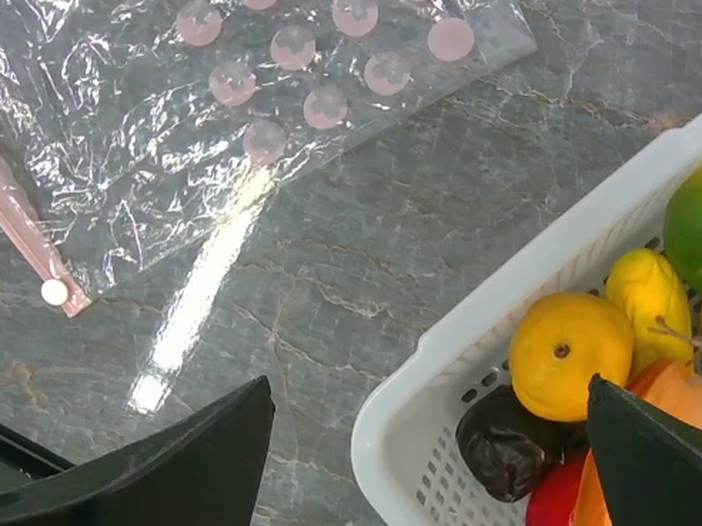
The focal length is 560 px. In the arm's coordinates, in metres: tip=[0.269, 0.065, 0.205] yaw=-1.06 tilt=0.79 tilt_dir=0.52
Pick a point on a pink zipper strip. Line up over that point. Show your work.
Pink zipper strip: at (4, 200)
Going straight down, the gripper lands at: (431, 353)
Offset right in the picture: about -0.260 m
Offset up in the picture: about 0.079 m
Picture right, in the arm's axes = (cos(yaw), sin(yaw)) = (cos(-1.06), sin(-1.06)) = (0.489, -0.872)
Picture up, in the arm's axes = (-sin(yaw), cos(yaw)) = (0.872, 0.489)
Move = offset right * picture right + offset up * picture up = -0.260 * (0.489, -0.872) + 0.079 * (0.872, 0.489) = (-0.058, 0.265) m
Target = tip + move = (0.269, 0.065) + (-0.058, 0.265) = (0.211, 0.330) m
Distance to move = sqrt((-0.058)^2 + 0.265^2) = 0.271 m
Lined up before moving (within 0.02 m)? 0.271 >= 0.02, so no
